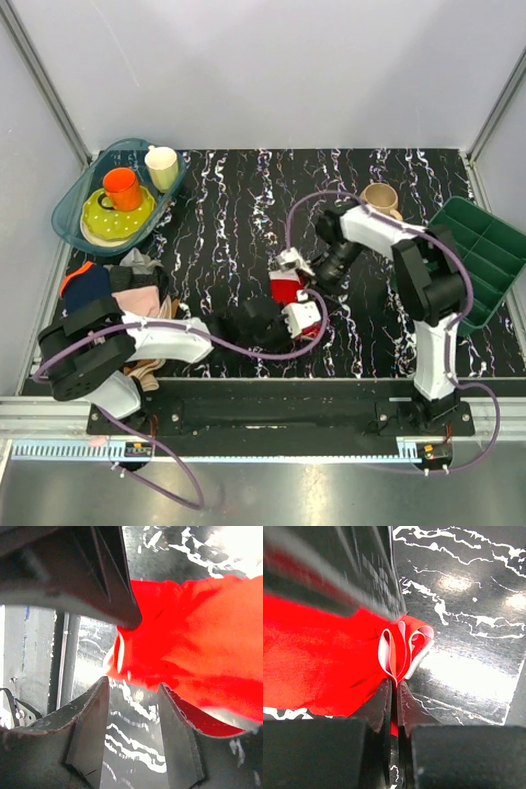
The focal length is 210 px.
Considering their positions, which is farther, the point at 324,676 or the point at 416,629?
the point at 324,676

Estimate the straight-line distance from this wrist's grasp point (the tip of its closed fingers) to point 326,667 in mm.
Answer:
64

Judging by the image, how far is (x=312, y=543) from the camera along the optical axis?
2.62 inches

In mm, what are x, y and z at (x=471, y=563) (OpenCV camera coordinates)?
(67, -82, 184)

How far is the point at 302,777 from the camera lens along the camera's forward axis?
1.14 inches

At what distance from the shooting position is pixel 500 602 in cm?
17.8

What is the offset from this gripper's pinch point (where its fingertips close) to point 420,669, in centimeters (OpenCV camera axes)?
(2.1, -1.1, 3.0)

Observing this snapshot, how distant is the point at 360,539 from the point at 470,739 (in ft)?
0.272

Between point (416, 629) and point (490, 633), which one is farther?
point (490, 633)

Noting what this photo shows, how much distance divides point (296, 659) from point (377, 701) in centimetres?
10.8

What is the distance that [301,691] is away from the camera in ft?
0.584

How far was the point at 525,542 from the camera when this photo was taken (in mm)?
181

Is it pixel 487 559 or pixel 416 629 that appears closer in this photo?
pixel 416 629

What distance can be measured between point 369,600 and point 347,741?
75 mm

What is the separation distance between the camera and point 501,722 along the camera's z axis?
6.73 inches

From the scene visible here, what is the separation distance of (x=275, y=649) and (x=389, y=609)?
4.69 inches

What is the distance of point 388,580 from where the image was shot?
106mm

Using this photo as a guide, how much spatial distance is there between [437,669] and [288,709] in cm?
13.4

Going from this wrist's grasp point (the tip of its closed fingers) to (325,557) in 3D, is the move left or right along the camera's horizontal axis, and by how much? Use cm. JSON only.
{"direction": "left", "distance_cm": 2.4}

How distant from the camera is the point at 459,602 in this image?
0.182 meters

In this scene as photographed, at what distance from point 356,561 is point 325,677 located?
0.115 metres

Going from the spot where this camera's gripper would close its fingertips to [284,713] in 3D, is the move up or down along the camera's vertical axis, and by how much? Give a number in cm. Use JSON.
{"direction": "down", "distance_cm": 2.9}

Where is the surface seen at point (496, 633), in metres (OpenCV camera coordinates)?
(0.085, -0.020, 0.176)

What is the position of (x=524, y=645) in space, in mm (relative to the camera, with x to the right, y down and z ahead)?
(108, -10, 173)

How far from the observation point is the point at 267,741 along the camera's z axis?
32mm
